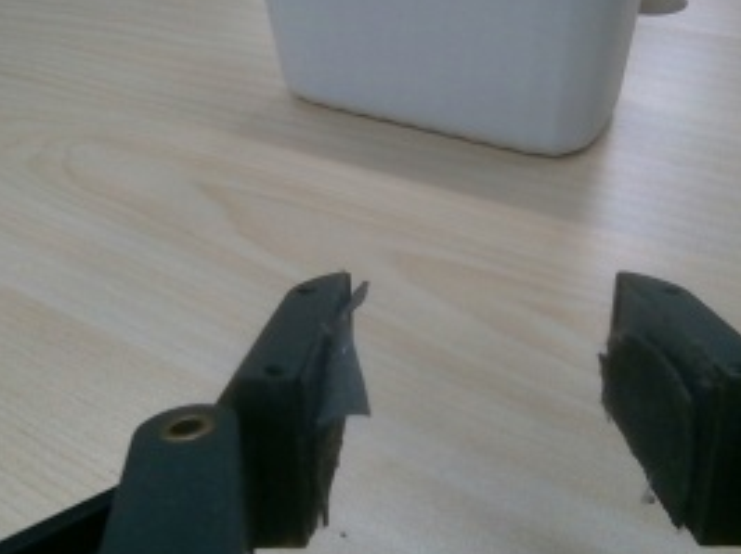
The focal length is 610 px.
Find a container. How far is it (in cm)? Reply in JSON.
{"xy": [452, 34], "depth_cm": 21.1}
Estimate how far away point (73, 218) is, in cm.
21.6
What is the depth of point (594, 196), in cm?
21.5
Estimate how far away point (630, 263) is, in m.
0.190
